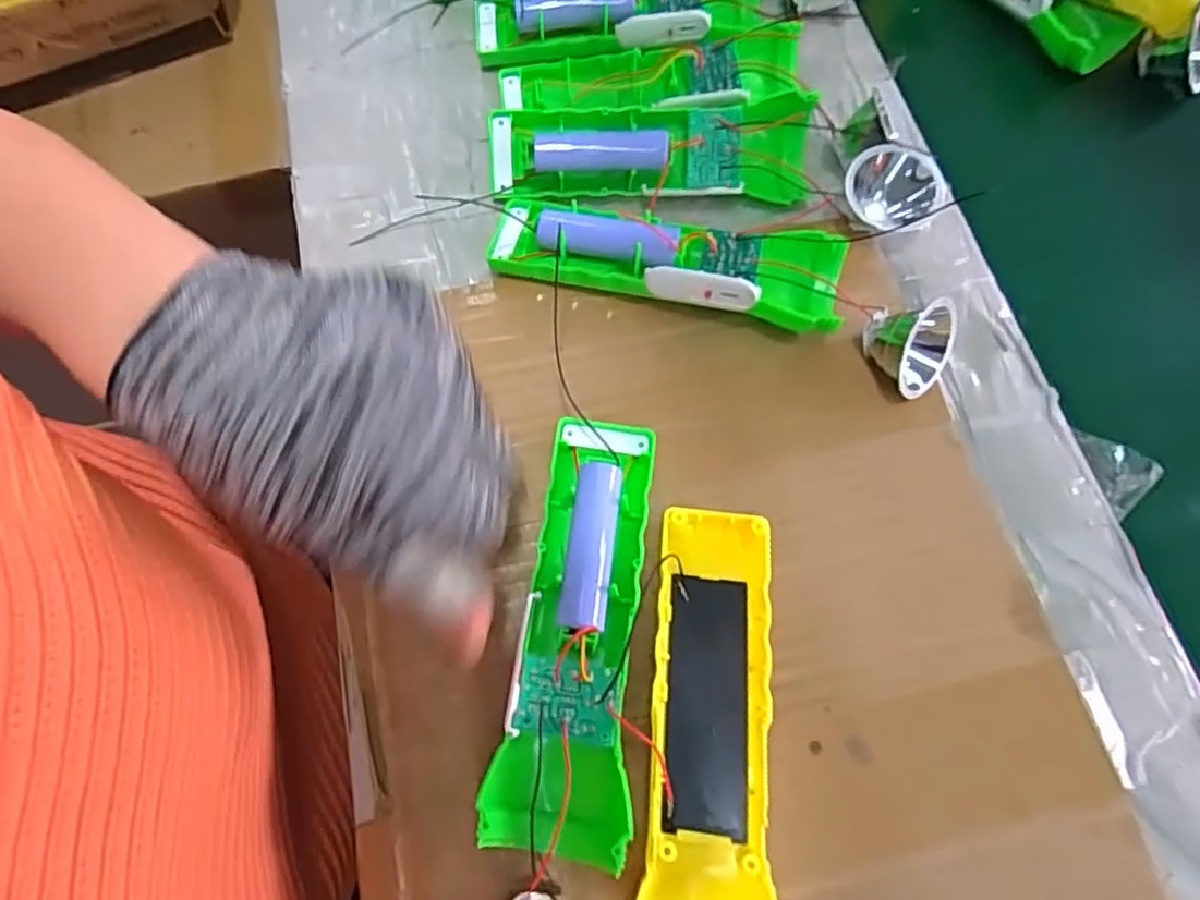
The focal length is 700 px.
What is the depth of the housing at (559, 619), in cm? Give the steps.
Opposite edges: (634, 426), (541, 853)
Real span ≈ 17.1 cm
Span in pixels = √((634 - 541)² + (853 - 426)²) = 437 px
Distance = focal length × real span / span in pixels = 700 × 17.1 / 437 = 27.4 cm
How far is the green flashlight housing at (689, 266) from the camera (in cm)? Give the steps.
Opposite edges: (489, 245), (839, 284)
Real span ≈ 16.5 cm
Span in pixels = √((839 - 489)² + (284 - 245)²) = 352 px
Distance = focal length × real span / span in pixels = 700 × 16.5 / 352 = 32.8 cm
